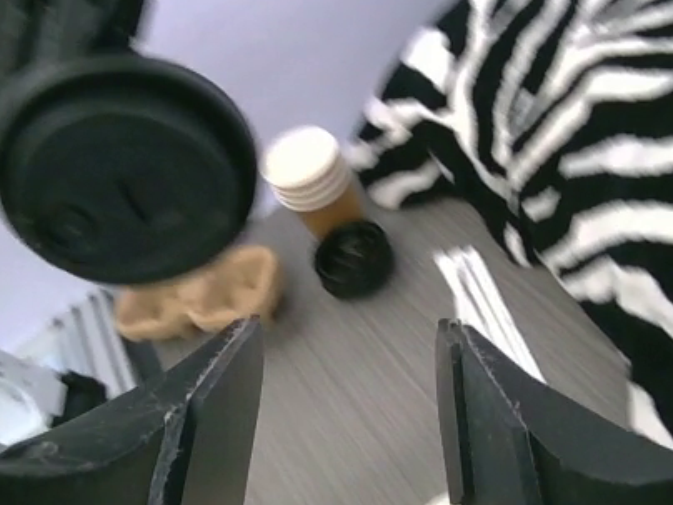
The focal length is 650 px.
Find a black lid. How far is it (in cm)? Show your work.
Location: (353, 257)
Edges: (320, 277), (389, 242)
Size in pixels = √((389 − 320)² + (277 − 242)²) = 77 px
Physical size ≈ 8.4 cm
Distance from the camera = focal length × physical size ÷ size in pixels = 650 × 8.4 ÷ 77 = 70.9 cm
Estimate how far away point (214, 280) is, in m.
0.779
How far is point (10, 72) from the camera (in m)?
0.218
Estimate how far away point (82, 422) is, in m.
0.087
